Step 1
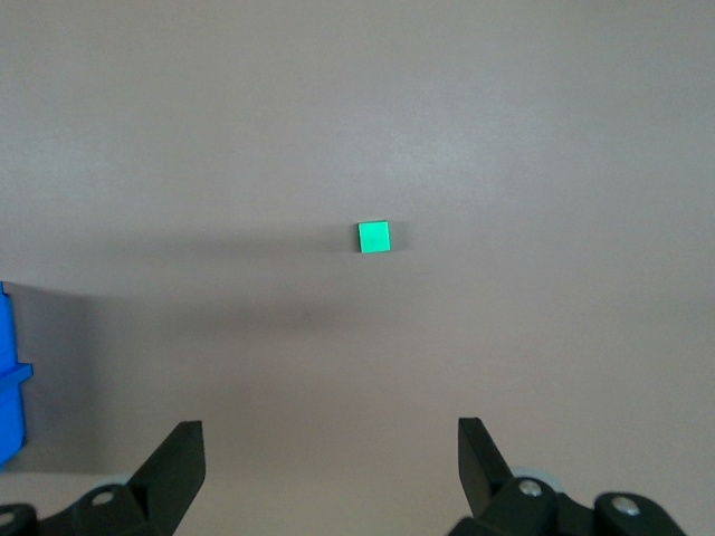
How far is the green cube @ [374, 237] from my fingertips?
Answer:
roughly 0.379 metres
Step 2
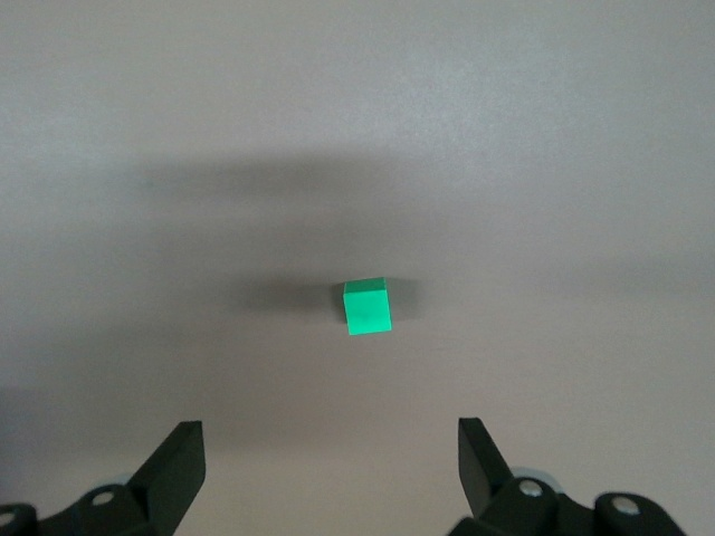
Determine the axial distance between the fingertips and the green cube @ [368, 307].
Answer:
Approx. 0.189 metres.
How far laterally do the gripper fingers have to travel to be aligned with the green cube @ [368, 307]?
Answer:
It comes to 0.019 metres right.
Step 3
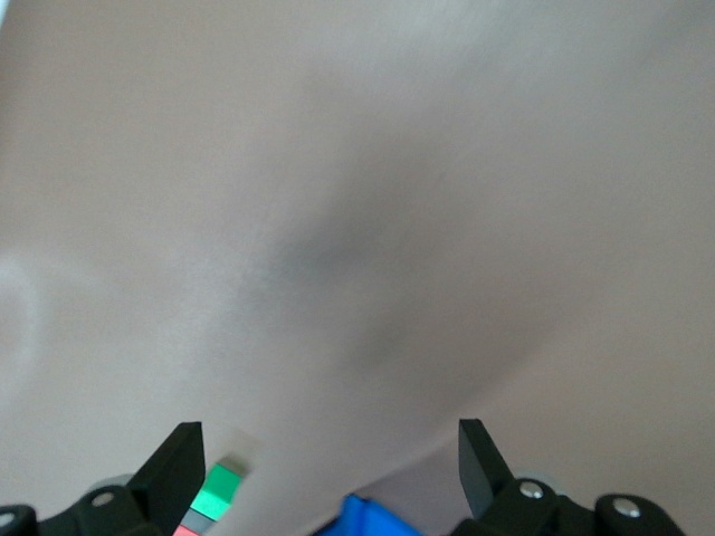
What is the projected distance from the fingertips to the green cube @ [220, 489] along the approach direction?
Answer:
Approximately 0.283 metres.
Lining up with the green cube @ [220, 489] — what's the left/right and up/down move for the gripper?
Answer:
0.139 metres left and 0.215 metres down to line up with the green cube @ [220, 489].
